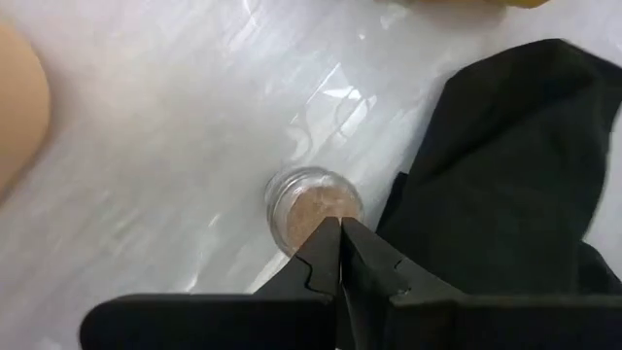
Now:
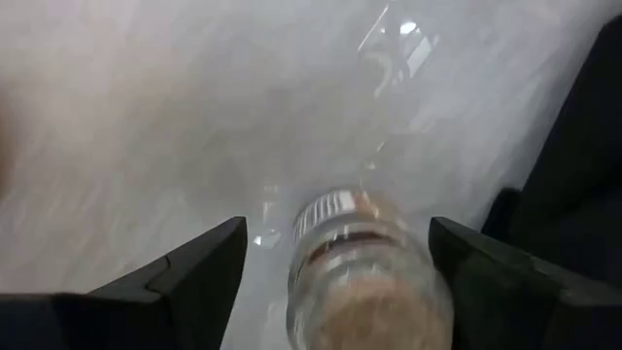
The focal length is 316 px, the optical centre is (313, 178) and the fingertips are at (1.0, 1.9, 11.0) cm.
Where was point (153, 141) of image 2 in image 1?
[174, 129]
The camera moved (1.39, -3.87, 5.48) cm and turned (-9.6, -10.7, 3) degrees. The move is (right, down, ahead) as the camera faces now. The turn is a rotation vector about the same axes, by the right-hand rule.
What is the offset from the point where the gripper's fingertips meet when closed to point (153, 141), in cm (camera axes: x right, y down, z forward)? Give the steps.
In image 1: (174, 129)
Lens distortion: small
Corrected for the turn = (174, 129) rotated by (9.6, 10.7, -3) degrees = (232, 83)
Shift in x = 232 − 153 = 79 px
Pixels from centre = 232 − 313 = -81 px
Depth = (focal length × move right − pixels from centre × move ahead) ÷ shift = (316 × 1.39 − (-81) × 5.48) ÷ 79 = (439.24 − (-443.88)) ÷ 79 = 883.12 ÷ 79 = 11.2 cm
Right of the camera = (x − centre x) × depth ÷ focal length = (153 − 313) × 11.2 ÷ 316 = -5.7 cm
Down from the camera = (y − centre y) × depth ÷ focal length = (141 − 178) × 11.2 ÷ 316 = -1.3 cm
Offset = (right, down, depth) − fingertips = (-5.7, -1.3, 11.2) − (1.0, 1.9, 11.0) = (-6.7, -3.2, 0.2) cm
Would the fingertips close on that exact spot? no
